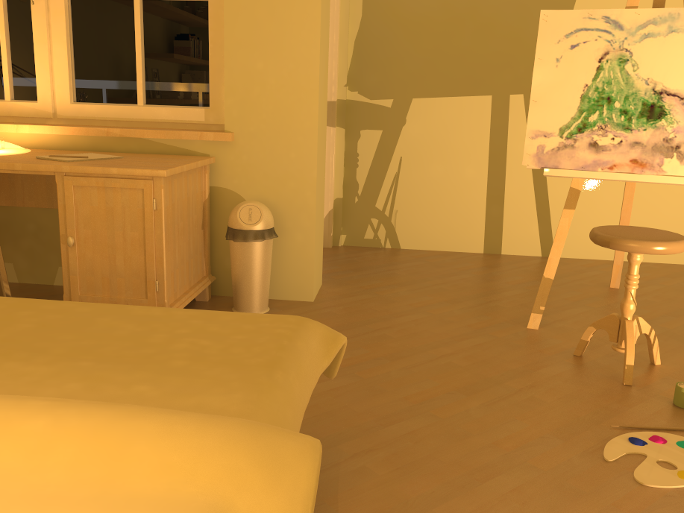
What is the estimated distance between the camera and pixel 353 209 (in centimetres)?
468

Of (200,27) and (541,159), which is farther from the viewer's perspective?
(200,27)

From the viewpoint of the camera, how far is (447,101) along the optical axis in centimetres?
445

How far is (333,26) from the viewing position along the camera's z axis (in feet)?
14.2

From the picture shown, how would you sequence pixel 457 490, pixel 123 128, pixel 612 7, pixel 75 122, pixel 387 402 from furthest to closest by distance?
pixel 612 7
pixel 75 122
pixel 123 128
pixel 387 402
pixel 457 490

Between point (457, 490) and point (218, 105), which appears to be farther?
point (218, 105)

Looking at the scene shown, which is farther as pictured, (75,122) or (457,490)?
(75,122)

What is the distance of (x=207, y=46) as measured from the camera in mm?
3308

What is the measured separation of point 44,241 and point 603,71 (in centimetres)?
287

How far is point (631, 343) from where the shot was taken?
99.0 inches

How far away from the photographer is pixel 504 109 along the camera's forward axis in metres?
4.42

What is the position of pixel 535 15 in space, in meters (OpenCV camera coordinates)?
(1.24, -1.55, 4.28)

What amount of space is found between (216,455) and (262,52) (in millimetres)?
2479

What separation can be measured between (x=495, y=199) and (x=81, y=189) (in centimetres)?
284

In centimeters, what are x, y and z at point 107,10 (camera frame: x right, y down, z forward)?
(-118, -124, 332)

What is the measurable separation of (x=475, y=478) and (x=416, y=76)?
3.18 meters

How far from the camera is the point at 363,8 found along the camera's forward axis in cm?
437

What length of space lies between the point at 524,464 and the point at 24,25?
3.15m

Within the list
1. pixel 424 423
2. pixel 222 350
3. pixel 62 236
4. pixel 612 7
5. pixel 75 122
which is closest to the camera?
pixel 222 350

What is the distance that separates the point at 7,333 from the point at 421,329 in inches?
72.8

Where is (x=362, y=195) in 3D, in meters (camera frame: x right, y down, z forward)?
(0.15, -0.43, 4.65)

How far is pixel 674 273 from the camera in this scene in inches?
168

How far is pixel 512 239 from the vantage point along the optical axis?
15.1 feet
